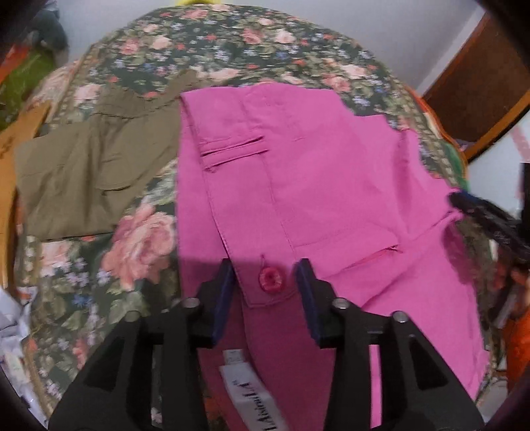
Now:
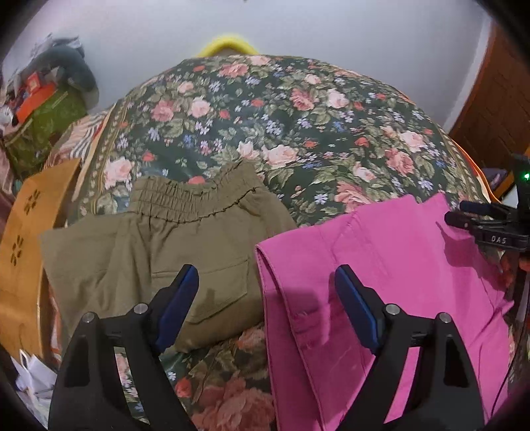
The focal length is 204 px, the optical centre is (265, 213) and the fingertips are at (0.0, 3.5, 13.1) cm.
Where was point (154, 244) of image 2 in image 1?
[108, 136]
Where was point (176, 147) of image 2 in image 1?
[137, 71]
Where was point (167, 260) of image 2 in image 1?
[117, 147]
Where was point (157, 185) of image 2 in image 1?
[117, 91]
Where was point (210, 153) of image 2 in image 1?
[164, 75]
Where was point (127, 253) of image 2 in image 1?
[85, 146]
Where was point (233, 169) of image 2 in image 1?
[179, 76]
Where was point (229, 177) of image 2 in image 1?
[174, 81]
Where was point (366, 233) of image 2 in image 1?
[278, 99]
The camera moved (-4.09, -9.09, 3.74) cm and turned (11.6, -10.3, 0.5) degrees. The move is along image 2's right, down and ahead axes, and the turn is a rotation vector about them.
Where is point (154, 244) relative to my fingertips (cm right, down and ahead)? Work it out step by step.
In image 1: (108, 136)
Lens distortion: too large to triangulate
Depth by eye: about 20.8 cm
Right of the camera: about -12.8 cm
Down from the camera: about 3.5 cm
From the fingertips = (right, down, depth) - fingertips = (-12.8, 3.5, 20.8) - (0.0, 3.5, 13.1) = (-12.8, 0.0, 7.7) cm
Would closing now pinch that exact spot? no
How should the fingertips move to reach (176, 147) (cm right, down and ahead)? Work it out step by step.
In image 1: (137, 71)
Lens distortion: too large to triangulate
Depth by eye: about 29.3 cm
Right of the camera: about -14.3 cm
Down from the camera: about -10.7 cm
From the fingertips = (right, down, depth) - fingertips = (-14.3, -10.7, 29.3) - (0.0, 3.5, 13.1) = (-14.3, -14.2, 16.2) cm
Would closing now pinch that exact spot? no
